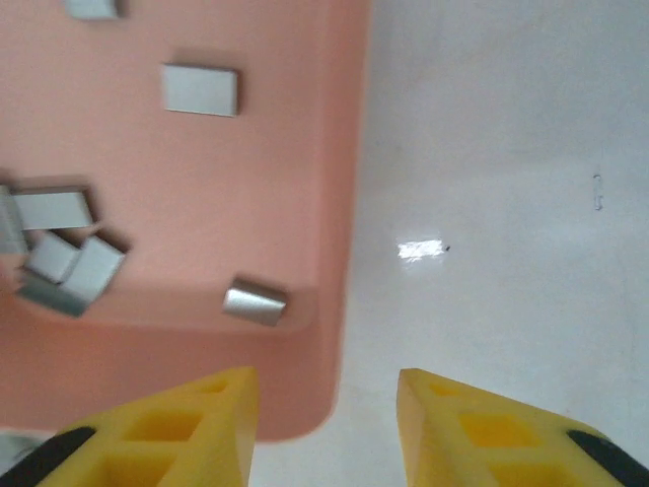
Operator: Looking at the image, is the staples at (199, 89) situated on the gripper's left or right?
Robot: Left.
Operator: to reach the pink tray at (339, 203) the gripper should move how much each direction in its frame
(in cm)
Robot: Right: 0.3 cm, then up: 2.6 cm, then forward: 5.2 cm.
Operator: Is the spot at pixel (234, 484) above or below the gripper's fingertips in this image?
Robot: Below.
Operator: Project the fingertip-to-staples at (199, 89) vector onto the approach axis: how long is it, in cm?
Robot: Approx. 4.8 cm.
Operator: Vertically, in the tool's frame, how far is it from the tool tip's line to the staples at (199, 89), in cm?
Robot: Up: 6.1 cm.
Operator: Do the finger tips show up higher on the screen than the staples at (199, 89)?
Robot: No.
